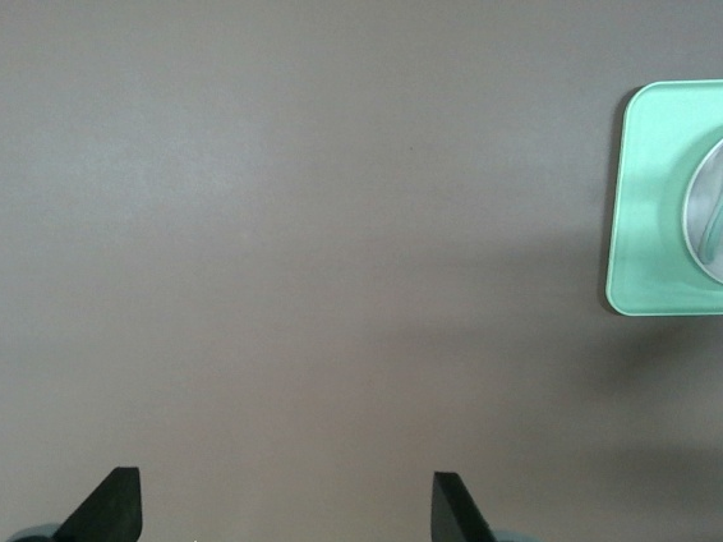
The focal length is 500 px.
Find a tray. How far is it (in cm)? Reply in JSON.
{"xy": [639, 192], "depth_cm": 57.7}
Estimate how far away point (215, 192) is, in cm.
59.0
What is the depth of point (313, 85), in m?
0.564
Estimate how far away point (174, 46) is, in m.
0.558
